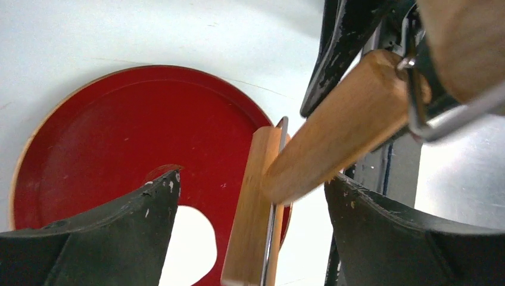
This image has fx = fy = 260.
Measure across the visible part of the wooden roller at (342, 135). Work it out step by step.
True size: about 1.9 cm
Opposite edges: (315, 110), (363, 155)
Size in pixels = sqrt((363 - 315)^2 + (155 - 110)^2) = 66 px
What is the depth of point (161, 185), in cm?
11.6
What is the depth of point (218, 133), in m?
0.33
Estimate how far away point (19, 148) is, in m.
0.28
